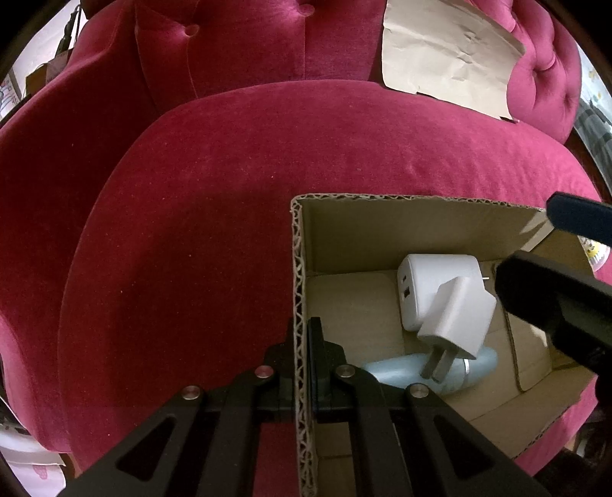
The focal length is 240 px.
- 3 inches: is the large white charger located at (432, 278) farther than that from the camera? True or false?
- True.
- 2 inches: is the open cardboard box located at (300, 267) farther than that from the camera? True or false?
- True.
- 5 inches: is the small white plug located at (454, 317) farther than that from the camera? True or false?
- False.
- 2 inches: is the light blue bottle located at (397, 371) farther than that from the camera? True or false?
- True.
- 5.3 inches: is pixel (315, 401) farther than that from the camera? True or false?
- False.
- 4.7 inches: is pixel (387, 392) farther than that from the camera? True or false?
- False.
